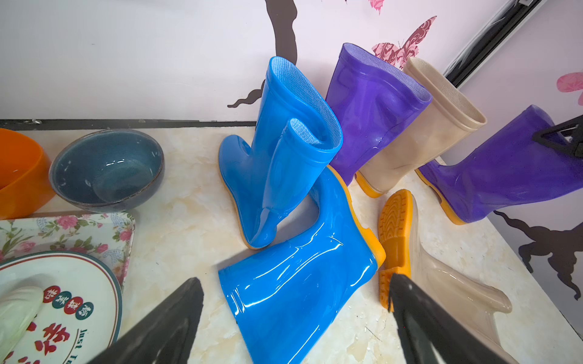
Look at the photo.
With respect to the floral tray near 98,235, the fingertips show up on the right side of the frame.
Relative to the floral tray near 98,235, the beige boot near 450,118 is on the right in the image.
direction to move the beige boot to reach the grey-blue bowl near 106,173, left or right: left
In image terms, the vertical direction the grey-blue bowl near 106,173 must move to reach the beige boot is up.
